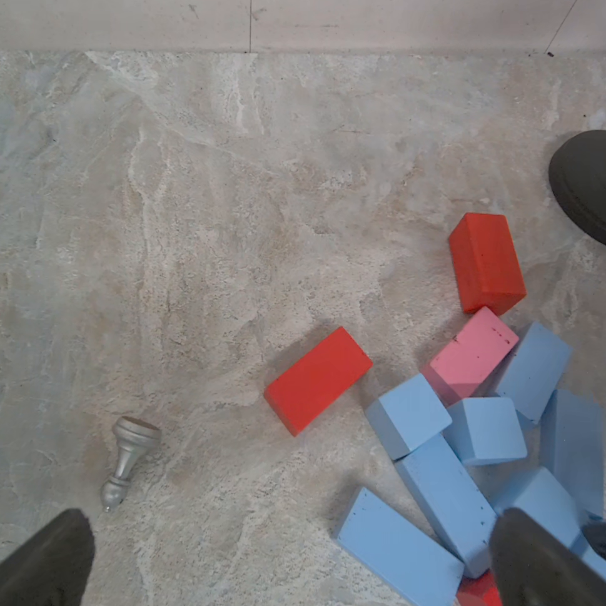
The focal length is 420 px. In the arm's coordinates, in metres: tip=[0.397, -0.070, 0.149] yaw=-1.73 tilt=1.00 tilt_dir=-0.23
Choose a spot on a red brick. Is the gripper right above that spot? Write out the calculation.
Red brick: pixel (479, 596)
Going straight down, the gripper lands at: (263, 536)
Gap right in the image ≈ 0.097 m
Gap up in the image ≈ -0.024 m
Image right, in the arm's axes = (cos(yaw), sin(yaw)) = (cos(-1.73), sin(-1.73)) = (-0.159, -0.987)
Image up, in the arm's axes = (-sin(yaw), cos(yaw)) = (0.987, -0.159)
Move = gap right × image right + gap up × image up = 0.097 × (-0.159, -0.987) + (-0.024) × (0.987, -0.159) = (-0.039, -0.092) m
Goal = tip + move = (0.397, -0.070) + (-0.039, -0.092) = (0.358, -0.162) m
Length of the move = √((-0.039)² + (-0.092)²) = 0.100 m
Lined up (within 0.02 m)? 0.100 ≥ 0.02, so no
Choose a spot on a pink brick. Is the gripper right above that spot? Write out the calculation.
Pink brick: pixel (466, 361)
Going straight down, the gripper lands at: (263, 536)
Gap right in the image ≈ 0.116 m
Gap up in the image ≈ 0.083 m
Image right, in the arm's axes = (cos(yaw), sin(yaw)) = (cos(-1.73), sin(-1.73)) = (-0.159, -0.987)
Image up, in the arm's axes = (-sin(yaw), cos(yaw)) = (0.987, -0.159)
Move = gap right × image right + gap up × image up = 0.116 × (-0.159, -0.987) + 0.083 × (0.987, -0.159) = (0.063, -0.128) m
Goal = tip + move = (0.397, -0.070) + (0.063, -0.128) = (0.460, -0.198) m
Length of the move = √(0.063² + (-0.128)²) = 0.143 m
Lined up (within 0.02 m)? 0.143 ≥ 0.02, so no
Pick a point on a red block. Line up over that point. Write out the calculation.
Red block: pixel (333, 366)
Going straight down, the gripper lands at: (263, 536)
Gap right in the image ≈ 0.035 m
Gap up in the image ≈ 0.078 m
Image right, in the arm's axes = (cos(yaw), sin(yaw)) = (cos(-1.73), sin(-1.73)) = (-0.159, -0.987)
Image up, in the arm's axes = (-sin(yaw), cos(yaw)) = (0.987, -0.159)
Move = gap right × image right + gap up × image up = 0.035 × (-0.159, -0.987) + 0.078 × (0.987, -0.159) = (0.071, -0.047) m
Goal = tip + move = (0.397, -0.070) + (0.071, -0.047) = (0.468, -0.117) m
Length of the move = √(0.071² + (-0.047)²) = 0.085 m
Lined up already (within 0.02 m)? 0.085 ≥ 0.02, so no
